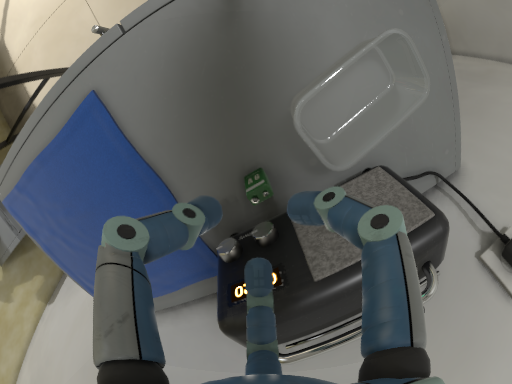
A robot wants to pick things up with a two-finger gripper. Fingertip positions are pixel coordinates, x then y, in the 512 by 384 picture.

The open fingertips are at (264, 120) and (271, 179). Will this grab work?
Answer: No

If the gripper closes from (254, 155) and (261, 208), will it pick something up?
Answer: Yes

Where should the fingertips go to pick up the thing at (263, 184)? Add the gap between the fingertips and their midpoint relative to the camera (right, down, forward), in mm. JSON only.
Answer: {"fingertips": [[230, 184], [283, 182]], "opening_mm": 62, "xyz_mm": [1, -10, 268]}

